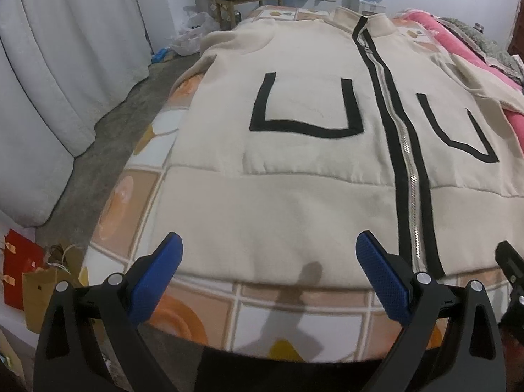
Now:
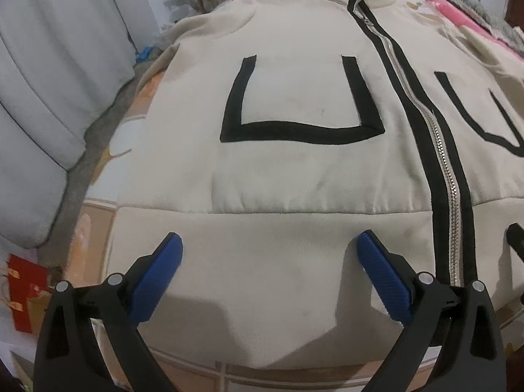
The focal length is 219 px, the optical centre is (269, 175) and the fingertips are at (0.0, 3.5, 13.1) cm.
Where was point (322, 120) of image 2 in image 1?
[321, 122]
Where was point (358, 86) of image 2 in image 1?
[350, 102]
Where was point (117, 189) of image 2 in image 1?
[163, 158]
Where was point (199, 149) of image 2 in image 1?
[232, 133]
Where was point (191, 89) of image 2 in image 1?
[226, 92]
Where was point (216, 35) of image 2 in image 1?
[244, 51]
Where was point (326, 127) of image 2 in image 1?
[324, 127]
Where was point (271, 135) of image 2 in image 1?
[285, 129]
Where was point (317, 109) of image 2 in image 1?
[318, 114]
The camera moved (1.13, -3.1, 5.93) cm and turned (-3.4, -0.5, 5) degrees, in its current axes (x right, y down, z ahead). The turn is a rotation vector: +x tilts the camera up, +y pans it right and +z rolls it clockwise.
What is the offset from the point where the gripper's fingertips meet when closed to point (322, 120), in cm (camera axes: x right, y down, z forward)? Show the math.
Match in image 1: (321, 122)
Lens distortion: small
With the camera's turn undone = (321, 122) rotated by (3.4, 0.5, -5) degrees = (318, 103)
Shift in y = 103 - 120 = -17 px
Pixels from centre = 103 - 175 = -72 px
Depth = (focal length · move down - pixels from centre · move ahead) / shift = (219 · (-3.1) - (-72) · 5.93) / (-17) = (-678.9 - (-426.96)) / (-17) = -251.94 / (-17) = 14.8 cm
Right of the camera ≈ 3.8 cm
Down from the camera ≈ -3.8 cm
Offset = (right, down, depth) - fingertips = (3.8, -3.8, 14.8) - (0.0, 3.5, 13.1) = (3.8, -7.3, 1.7) cm
If I closed now, would that point be between the fingertips? no
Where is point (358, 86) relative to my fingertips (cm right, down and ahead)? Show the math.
Match in image 1: (350, 102)
Lens distortion: too large to triangulate
Depth by eye ≈ 15.8 cm
Right of the camera ≈ 7.3 cm
Down from the camera ≈ -7.2 cm
Offset = (right, down, depth) - fingertips = (7.3, -7.2, 15.8) - (0.0, 3.5, 13.1) = (7.3, -10.7, 2.7) cm
If I closed now, would that point be between the fingertips? no
